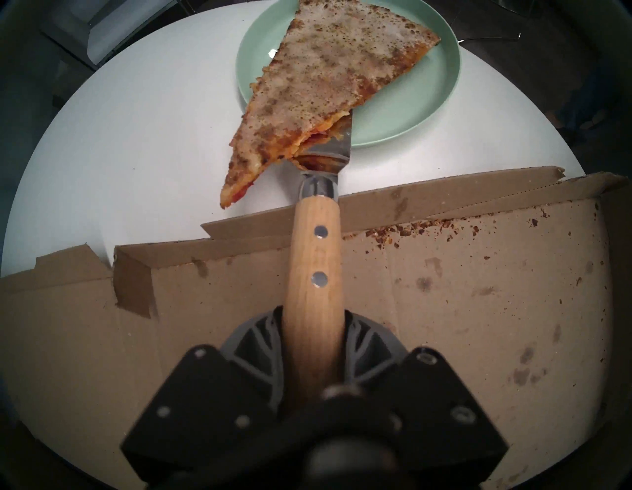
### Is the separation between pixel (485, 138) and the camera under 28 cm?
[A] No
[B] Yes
B

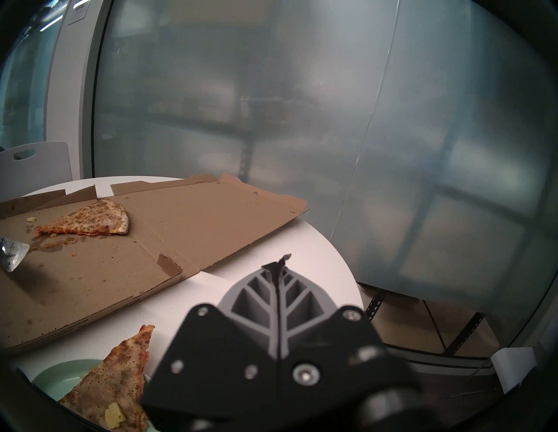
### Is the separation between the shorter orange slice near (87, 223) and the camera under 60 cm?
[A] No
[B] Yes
B

